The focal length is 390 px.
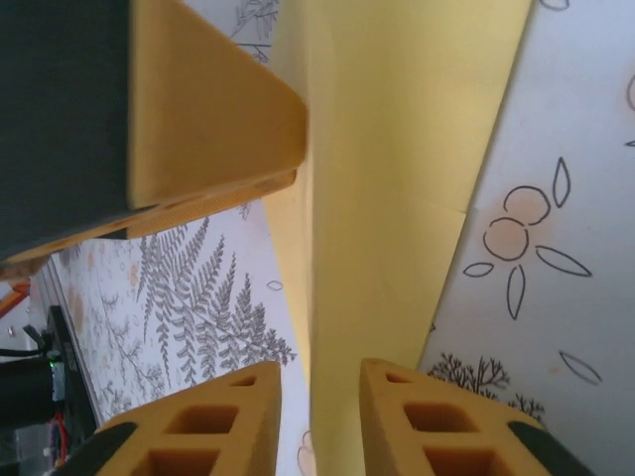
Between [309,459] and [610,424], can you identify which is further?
[309,459]

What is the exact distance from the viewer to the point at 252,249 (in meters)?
0.154

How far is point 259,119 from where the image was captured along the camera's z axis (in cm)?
7.8

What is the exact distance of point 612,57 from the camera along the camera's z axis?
0.070 metres

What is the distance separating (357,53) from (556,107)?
5.1cm

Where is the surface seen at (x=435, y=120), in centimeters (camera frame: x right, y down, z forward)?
(2.8, -2.8, 9.3)

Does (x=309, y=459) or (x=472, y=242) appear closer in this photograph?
(x=472, y=242)

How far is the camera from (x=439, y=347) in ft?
0.308

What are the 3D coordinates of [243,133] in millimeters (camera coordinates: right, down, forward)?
(-14, -20, 74)

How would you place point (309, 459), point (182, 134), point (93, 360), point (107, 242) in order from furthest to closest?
1. point (93, 360)
2. point (107, 242)
3. point (309, 459)
4. point (182, 134)

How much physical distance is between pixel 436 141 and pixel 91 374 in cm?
35.7

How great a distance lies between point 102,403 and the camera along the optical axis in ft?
1.002

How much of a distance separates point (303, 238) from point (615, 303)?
83 mm

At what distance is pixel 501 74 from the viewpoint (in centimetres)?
8.4

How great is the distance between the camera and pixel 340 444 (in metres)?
0.114

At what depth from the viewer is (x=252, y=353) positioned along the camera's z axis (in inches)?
6.00

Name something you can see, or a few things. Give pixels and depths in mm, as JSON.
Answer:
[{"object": "paper", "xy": [397, 198], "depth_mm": 100}]

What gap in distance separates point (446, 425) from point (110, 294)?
0.289 m
